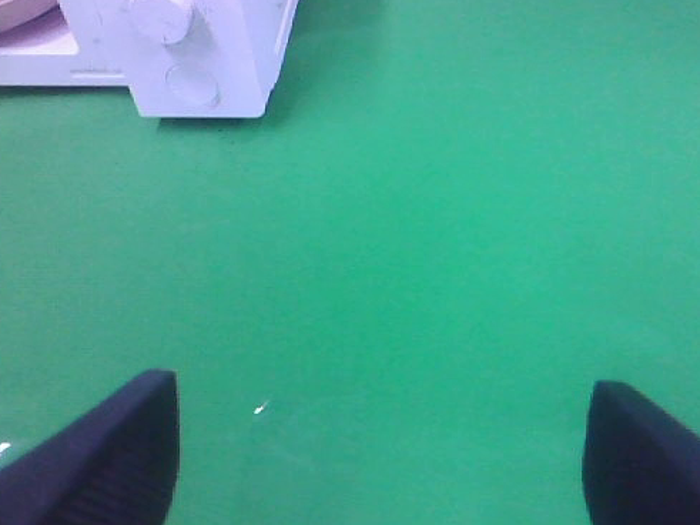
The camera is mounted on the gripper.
The distance from the camera to the spot at pixel (441, 177) is 19.1in.
From the viewpoint of this photo, the spot at pixel (168, 278) is 17.9in away.
In camera coordinates, the spot at pixel (121, 504) has a depth of 3.8in.
Between the spot at pixel (330, 70) and the spot at pixel (180, 67), the one more in the foreground is the spot at pixel (180, 67).
Looking through the camera, the spot at pixel (183, 431) is about 15.4in away.
The spot at pixel (404, 408) is at a depth of 15.1in.
